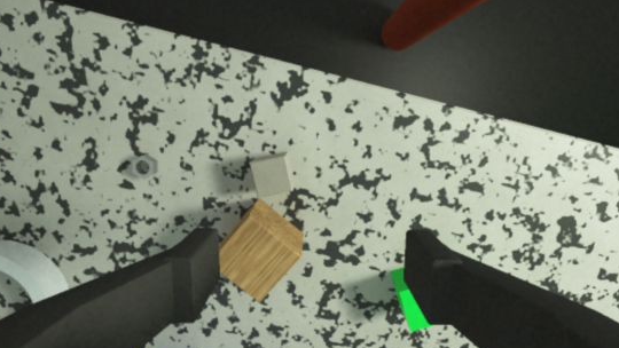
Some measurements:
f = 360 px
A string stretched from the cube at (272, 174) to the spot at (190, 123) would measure 0.08 m.
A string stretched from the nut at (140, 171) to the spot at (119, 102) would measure 0.05 m.
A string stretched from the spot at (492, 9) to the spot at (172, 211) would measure 1.01 m.
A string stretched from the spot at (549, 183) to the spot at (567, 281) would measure 0.09 m.
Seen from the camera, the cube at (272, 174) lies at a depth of 0.26 m.
